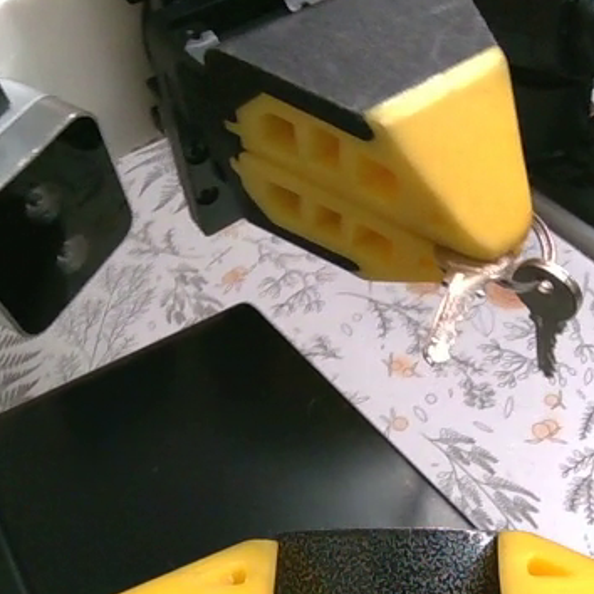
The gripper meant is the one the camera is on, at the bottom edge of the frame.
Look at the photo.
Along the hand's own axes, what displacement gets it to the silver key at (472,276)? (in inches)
Right 0.7 in, up 0.9 in, forward 2.2 in

